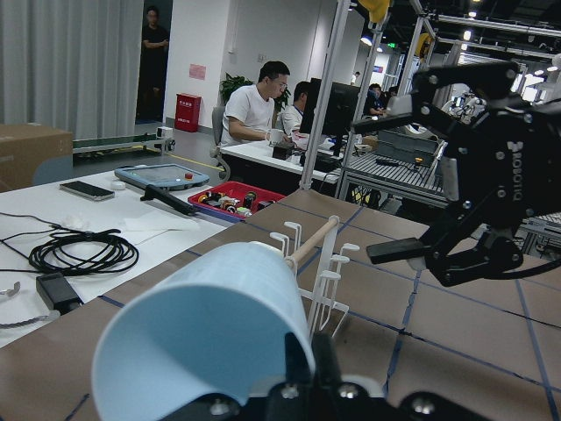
Operator: depth from camera for the surface at (112, 334)
Robot: 14.4 cm or so.
Operator: Give an estimate of the distance between the surface at (379, 183) and the surface at (24, 77).
Robot: They're about 312.7 cm apart.
Operator: From this vantage point, how far off is the surface at (379, 183)?
Robot: 196.6 cm or so.
Operator: The surface at (24, 77) vs the surface at (260, 351): how much deeper into the scene is the first?
Robot: Depth difference is 318.2 cm.
Operator: How far is the surface at (26, 35) to the surface at (260, 351)?
Robot: Straight line: 399.8 cm.
